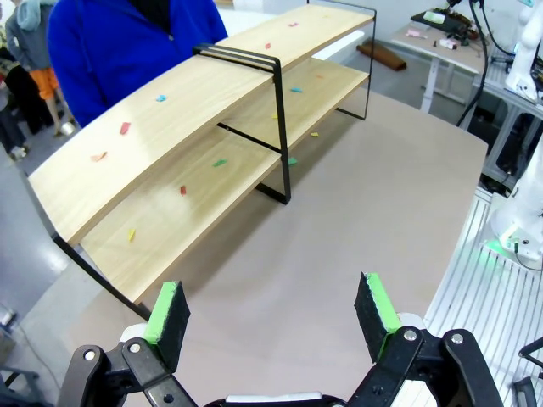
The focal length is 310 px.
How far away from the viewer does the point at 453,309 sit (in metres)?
0.668

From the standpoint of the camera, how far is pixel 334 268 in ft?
2.051

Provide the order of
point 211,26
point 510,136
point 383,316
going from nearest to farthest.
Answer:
point 383,316
point 211,26
point 510,136

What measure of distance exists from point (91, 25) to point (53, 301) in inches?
63.28

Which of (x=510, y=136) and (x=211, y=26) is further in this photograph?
(x=510, y=136)

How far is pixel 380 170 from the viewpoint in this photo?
782mm

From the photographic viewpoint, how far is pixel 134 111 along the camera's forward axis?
1.467 ft

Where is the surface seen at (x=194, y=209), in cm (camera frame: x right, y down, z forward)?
(-13.8, 0.4, 54.5)

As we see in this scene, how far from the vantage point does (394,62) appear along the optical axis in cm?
265.5

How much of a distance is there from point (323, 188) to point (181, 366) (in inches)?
20.49

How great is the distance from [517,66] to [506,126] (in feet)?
1.282

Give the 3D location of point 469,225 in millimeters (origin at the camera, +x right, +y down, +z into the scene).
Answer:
(611, 53, 813)

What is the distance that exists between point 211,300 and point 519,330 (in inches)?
31.77

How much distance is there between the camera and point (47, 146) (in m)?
2.431

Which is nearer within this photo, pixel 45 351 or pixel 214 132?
pixel 214 132

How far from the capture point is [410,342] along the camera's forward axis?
0.285ft

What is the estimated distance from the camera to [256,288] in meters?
0.612

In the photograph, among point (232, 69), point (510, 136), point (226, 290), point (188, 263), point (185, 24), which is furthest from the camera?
point (510, 136)

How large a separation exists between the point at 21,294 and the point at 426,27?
327.3cm

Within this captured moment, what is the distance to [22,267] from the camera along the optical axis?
5.356ft

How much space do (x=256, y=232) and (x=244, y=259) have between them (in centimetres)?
7.2

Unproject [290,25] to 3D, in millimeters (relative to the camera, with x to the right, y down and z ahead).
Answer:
(43, -409, 609)

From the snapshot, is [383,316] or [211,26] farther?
[211,26]
